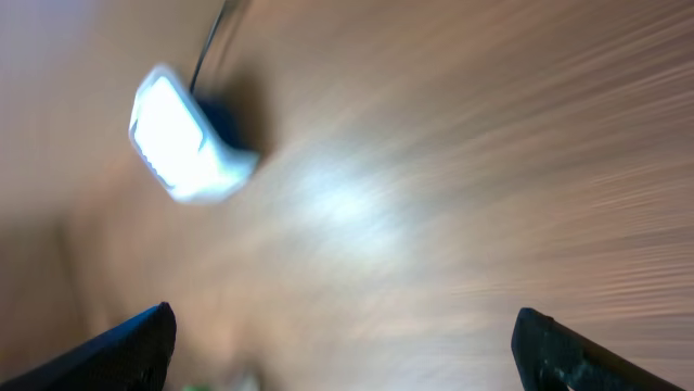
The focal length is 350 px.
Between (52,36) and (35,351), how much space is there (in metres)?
0.852

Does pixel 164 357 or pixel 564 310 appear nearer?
pixel 164 357

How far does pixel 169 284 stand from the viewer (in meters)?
0.591

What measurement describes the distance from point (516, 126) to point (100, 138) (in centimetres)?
64.4

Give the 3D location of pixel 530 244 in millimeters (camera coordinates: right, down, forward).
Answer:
(137, 37, 257)

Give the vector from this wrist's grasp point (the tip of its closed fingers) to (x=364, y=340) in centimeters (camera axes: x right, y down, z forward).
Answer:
(2.2, 11.6, 26.6)

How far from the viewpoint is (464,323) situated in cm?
29.5

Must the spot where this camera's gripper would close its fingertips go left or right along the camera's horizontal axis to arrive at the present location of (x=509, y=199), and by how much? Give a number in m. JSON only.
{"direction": "right", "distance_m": 0.123}

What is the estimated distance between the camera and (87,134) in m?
0.566

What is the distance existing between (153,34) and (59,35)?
87 mm

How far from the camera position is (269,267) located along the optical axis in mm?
433

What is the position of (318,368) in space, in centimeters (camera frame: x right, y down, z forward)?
(-3.0, 20.3, 40.8)

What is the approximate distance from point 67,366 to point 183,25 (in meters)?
0.431

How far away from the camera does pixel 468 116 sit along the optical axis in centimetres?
27.0

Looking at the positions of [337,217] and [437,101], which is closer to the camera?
[437,101]

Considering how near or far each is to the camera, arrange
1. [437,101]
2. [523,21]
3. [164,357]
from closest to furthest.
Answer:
[164,357], [523,21], [437,101]

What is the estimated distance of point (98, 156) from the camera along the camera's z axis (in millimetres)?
667

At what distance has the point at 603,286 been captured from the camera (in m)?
0.234

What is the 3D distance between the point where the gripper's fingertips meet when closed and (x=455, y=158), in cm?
21.5

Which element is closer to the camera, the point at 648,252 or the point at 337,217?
the point at 648,252

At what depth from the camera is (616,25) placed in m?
0.212

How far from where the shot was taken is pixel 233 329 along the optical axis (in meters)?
0.497

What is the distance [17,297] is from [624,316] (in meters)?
1.166

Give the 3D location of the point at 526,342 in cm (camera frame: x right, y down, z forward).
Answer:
(4.6, 3.7, 8.8)

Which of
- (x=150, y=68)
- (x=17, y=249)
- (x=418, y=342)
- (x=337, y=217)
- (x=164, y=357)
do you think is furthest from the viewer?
(x=17, y=249)

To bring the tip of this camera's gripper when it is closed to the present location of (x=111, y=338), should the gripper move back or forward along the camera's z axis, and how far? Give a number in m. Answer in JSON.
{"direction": "back", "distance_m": 0.023}

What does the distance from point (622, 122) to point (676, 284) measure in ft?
0.339
